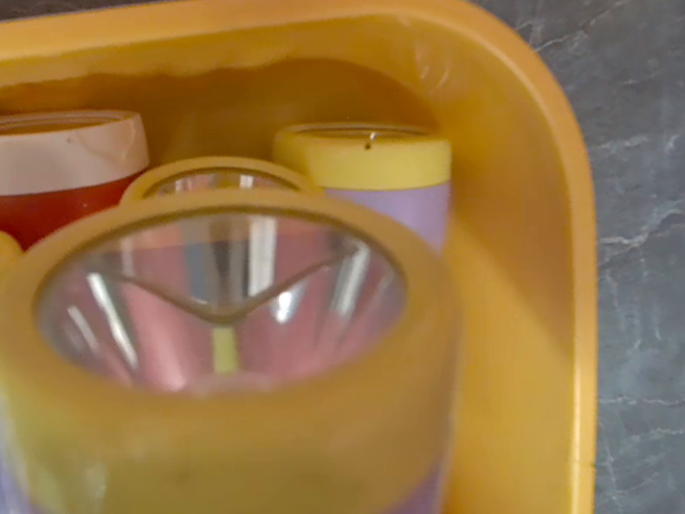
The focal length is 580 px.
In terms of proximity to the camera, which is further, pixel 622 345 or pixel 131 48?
pixel 622 345

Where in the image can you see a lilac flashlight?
[225, 377]

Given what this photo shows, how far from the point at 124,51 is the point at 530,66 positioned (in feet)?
0.257

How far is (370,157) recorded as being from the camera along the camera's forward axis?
0.137 metres

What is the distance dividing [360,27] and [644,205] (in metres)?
0.149

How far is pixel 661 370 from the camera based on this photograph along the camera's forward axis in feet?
0.800

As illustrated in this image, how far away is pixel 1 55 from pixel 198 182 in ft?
0.160

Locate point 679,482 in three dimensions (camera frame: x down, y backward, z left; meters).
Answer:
(0.082, -0.260, -0.127)

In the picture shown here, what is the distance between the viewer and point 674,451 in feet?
0.837

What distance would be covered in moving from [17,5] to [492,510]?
185 millimetres

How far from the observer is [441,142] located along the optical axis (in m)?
0.145

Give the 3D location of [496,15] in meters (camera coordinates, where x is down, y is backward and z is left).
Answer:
(-0.070, -0.190, -0.045)

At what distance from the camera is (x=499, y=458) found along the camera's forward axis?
0.567 feet

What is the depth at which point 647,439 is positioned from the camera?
9.82 inches

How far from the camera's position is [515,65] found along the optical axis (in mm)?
121

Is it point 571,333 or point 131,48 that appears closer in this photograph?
point 131,48

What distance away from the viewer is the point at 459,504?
0.613ft
